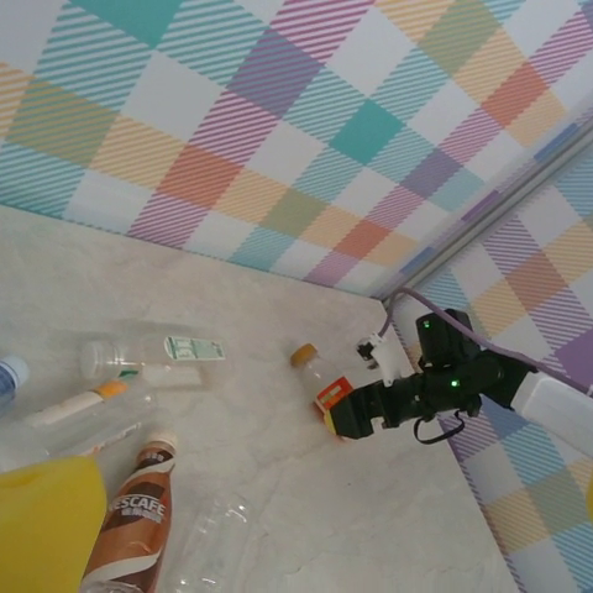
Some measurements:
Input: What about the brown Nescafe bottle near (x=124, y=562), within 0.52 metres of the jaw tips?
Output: Yes
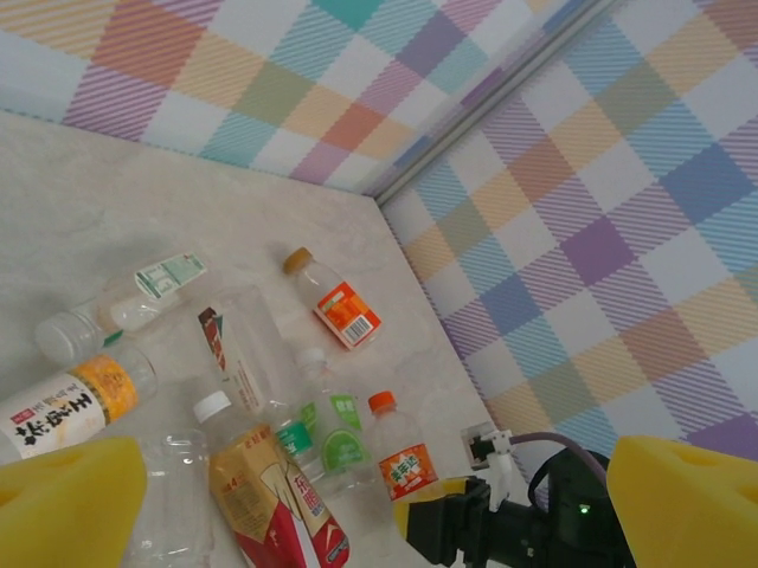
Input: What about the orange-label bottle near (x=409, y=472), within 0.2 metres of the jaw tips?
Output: No
